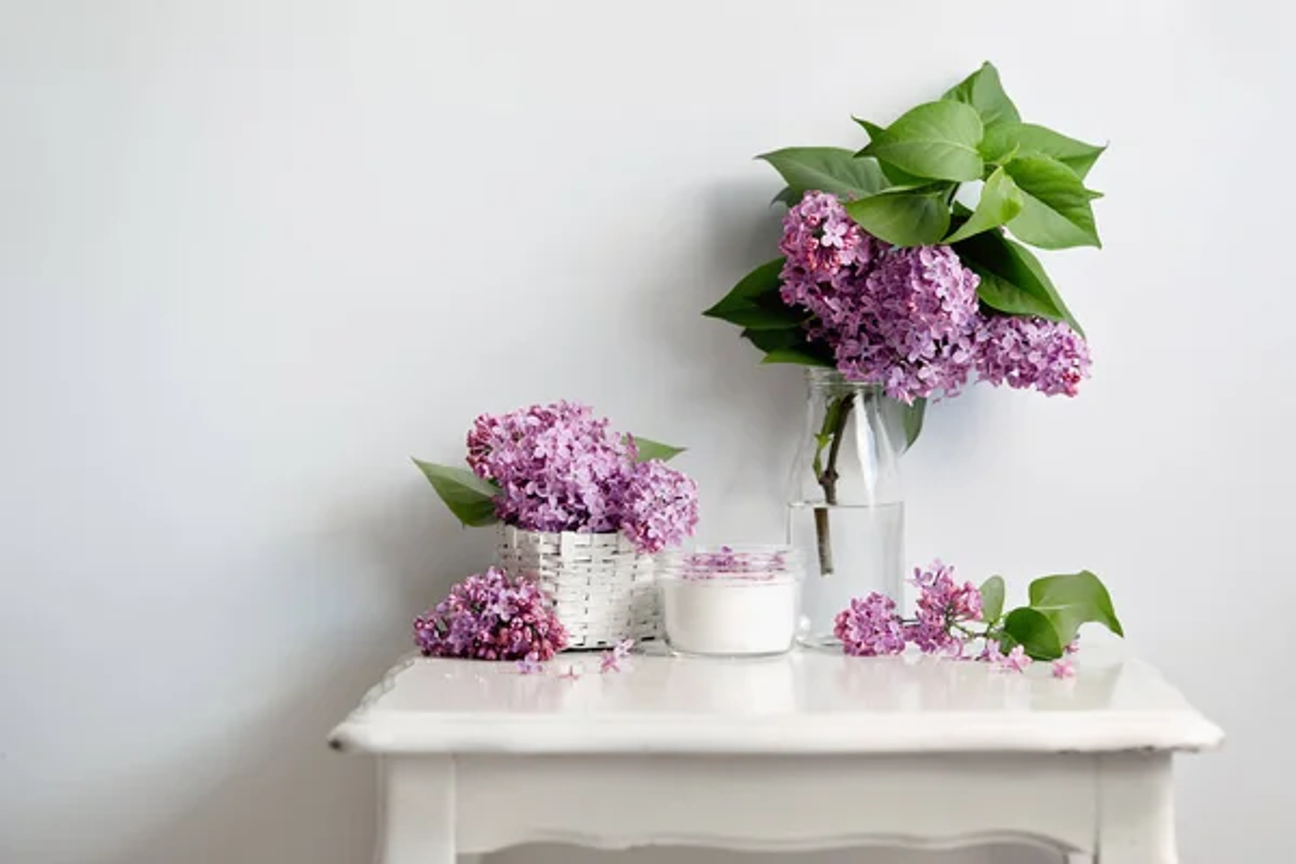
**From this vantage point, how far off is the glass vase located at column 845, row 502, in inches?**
About 58.8 in.

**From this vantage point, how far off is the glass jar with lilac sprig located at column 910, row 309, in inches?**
About 55.7 in.

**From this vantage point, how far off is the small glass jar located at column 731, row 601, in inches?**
About 55.0 in.

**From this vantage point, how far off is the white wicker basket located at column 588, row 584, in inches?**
About 56.2 in.

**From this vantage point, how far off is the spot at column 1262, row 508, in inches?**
About 62.3 in.

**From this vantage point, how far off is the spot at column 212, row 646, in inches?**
About 61.9 in.

